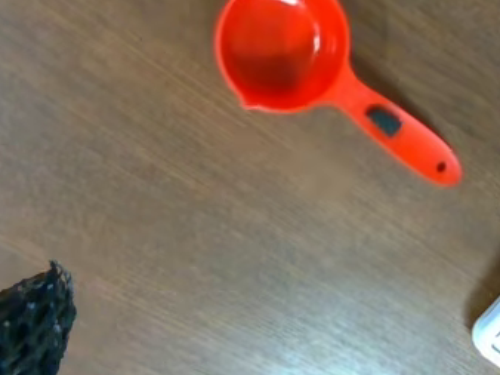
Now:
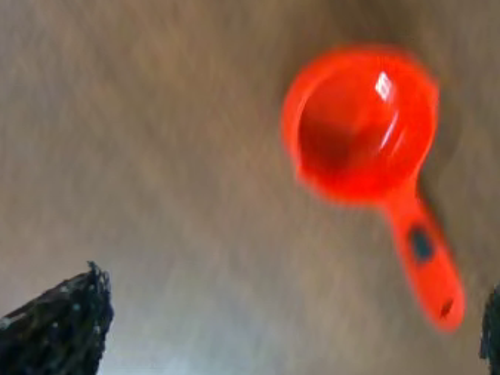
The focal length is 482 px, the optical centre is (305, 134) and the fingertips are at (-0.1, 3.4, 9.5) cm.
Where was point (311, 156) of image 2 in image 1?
[258, 85]
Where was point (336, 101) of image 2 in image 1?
[259, 32]
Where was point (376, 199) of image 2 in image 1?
[323, 96]
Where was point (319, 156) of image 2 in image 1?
[263, 85]
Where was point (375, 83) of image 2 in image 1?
[284, 4]
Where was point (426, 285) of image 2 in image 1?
[410, 153]
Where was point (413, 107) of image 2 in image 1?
[322, 8]
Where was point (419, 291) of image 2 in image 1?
[406, 160]
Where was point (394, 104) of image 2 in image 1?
[308, 14]
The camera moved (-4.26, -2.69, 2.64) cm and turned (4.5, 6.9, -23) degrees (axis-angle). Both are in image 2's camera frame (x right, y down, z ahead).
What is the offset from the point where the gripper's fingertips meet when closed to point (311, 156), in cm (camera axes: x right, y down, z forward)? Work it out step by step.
In image 1: (258, 85)
Lens distortion: small
Without the rotation = (258, 85) rotated by (-4.5, -6.9, 23) degrees = (216, 95)
Shift in x = 216 - 311 = -95 px
Pixels from centre = 216 - 305 = -89 px
Depth = (focal length · move right - pixels from centre · move ahead) / shift = (482 · (-4.26) - (-89) · 2.64) / (-95) = (-2053.32 - (-234.96)) / (-95) = -1818.36 / (-95) = 19.1 cm
Right of the camera = (x - centre x) · depth / focal length = (311 - 305) · 19.1 / 482 = 0.2 cm
Down from the camera = (y - centre y) · depth / focal length = (156 - 134) · 19.1 / 482 = 0.9 cm
From the fingertips = (right, down, depth) - fingertips = (0.2, 0.9, 19.1) - (-0.1, 3.4, 9.5) = (0.3, -2.5, 9.6) cm
Would the fingertips close on that exact spot? no
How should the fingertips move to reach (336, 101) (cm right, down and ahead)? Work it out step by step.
In image 1: (259, 32)
Lens distortion: small
Without the rotation = (259, 32) rotated by (-4.5, -6.9, 23) degrees = (239, 48)
Shift in x = 239 - 336 = -97 px
Pixels from centre = 239 - 305 = -66 px
Depth = (focal length · move right - pixels from centre · move ahead) / shift = (482 · (-4.26) - (-66) · 2.64) / (-97) = (-2053.32 - (-174.24)) / (-97) = -1879.08 / (-97) = 19.4 cm
Right of the camera = (x - centre x) · depth / focal length = (336 - 305) · 19.4 / 482 = 1.2 cm
Down from the camera = (y - centre y) · depth / focal length = (101 - 134) · 19.4 / 482 = -1.3 cm
From the fingertips = (right, down, depth) - fingertips = (1.2, -1.3, 19.4) - (-0.1, 3.4, 9.5) = (1.3, -4.7, 9.9) cm
Would the fingertips close on that exact spot? no
